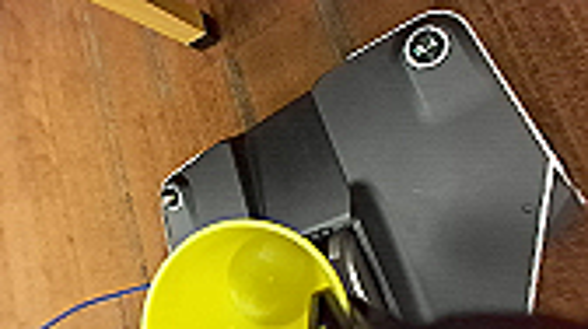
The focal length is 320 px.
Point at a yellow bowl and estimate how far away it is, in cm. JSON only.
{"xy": [236, 281], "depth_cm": 17.7}
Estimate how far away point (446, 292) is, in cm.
42.1
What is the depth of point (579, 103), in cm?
55.7
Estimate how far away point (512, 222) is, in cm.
38.7
